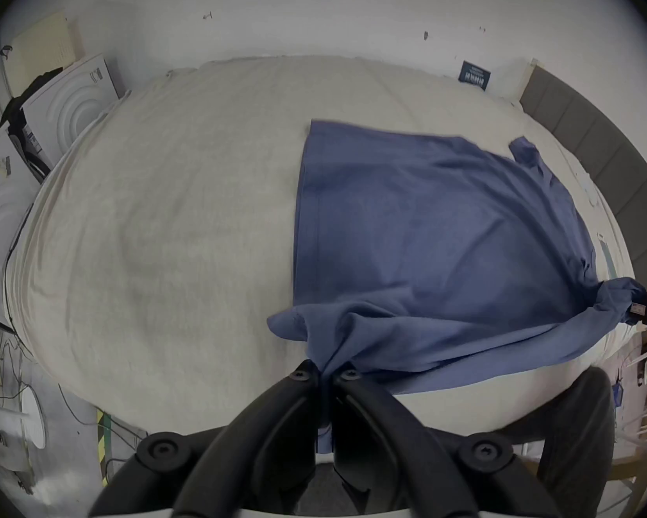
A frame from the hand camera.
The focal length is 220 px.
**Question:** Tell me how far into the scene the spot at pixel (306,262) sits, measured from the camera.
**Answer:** 21 cm

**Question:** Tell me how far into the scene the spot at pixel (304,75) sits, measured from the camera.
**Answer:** 46 cm

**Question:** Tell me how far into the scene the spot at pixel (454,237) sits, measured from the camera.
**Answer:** 22 cm

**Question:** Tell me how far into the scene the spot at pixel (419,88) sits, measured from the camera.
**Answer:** 47 cm

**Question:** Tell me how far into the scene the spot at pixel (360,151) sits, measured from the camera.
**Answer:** 28 cm

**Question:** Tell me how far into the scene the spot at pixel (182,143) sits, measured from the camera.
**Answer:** 29 cm

